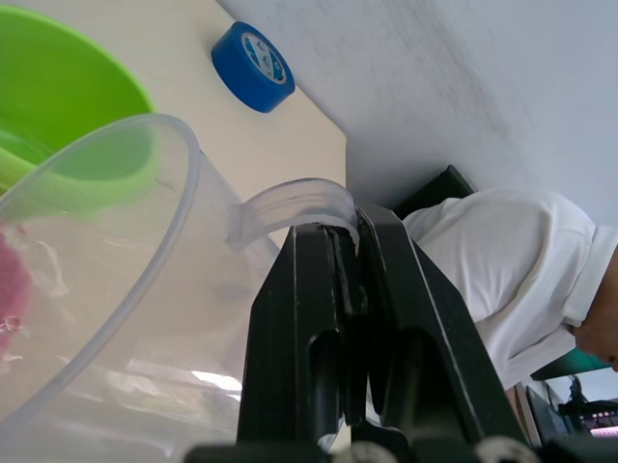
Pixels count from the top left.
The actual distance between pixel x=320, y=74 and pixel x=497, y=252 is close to 0.439 metres.
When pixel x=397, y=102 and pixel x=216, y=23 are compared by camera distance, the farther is pixel x=397, y=102.
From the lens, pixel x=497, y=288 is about 0.644 metres away.
